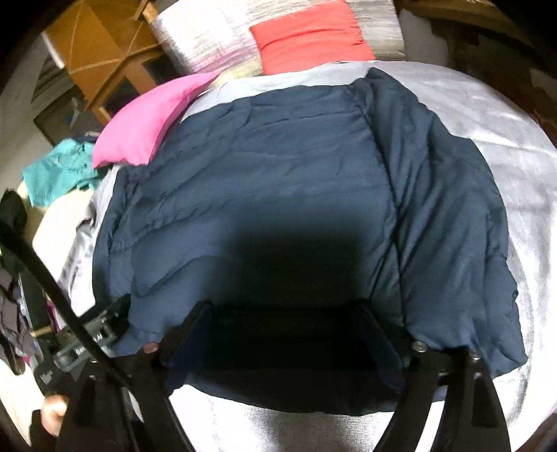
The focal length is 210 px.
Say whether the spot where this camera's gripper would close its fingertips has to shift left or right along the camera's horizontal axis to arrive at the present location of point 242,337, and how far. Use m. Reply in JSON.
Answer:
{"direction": "left", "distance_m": 0.023}

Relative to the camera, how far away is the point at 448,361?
0.06 meters

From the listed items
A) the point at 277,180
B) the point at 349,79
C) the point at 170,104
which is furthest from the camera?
the point at 170,104

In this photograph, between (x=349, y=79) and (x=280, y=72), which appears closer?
(x=349, y=79)

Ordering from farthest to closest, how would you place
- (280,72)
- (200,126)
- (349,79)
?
(280,72), (349,79), (200,126)

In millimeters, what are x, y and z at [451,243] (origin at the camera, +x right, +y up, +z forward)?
(81, 1, 79)

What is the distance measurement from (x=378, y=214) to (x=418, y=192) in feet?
0.09

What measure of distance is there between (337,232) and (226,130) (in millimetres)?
159

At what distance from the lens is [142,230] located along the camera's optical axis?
16.9 centimetres

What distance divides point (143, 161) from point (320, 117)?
469mm

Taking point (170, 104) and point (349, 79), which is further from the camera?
point (170, 104)

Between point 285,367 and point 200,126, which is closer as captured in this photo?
point 285,367

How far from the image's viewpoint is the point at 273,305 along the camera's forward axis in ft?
0.37

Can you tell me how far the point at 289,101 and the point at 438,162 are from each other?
0.526 ft

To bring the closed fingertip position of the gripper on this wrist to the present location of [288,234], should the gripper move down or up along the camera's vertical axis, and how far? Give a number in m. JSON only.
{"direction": "up", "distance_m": 0.042}

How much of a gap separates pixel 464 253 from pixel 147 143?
60.8 cm

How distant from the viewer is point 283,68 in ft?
1.79

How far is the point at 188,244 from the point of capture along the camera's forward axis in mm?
135

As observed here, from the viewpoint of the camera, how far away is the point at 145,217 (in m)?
0.17

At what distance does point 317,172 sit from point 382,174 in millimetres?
42

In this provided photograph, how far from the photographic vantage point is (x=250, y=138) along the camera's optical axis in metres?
0.17

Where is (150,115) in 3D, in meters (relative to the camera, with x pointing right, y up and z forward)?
(-0.344, 0.338, 0.409)

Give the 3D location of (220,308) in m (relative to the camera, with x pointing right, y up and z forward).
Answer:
(-0.036, -0.038, 0.119)

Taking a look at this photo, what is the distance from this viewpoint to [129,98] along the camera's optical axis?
25.21 inches

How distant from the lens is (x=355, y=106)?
160 millimetres

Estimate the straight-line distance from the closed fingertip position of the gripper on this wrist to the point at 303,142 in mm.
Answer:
116

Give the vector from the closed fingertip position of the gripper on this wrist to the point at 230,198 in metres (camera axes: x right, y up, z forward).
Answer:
(-0.036, 0.068, 0.014)
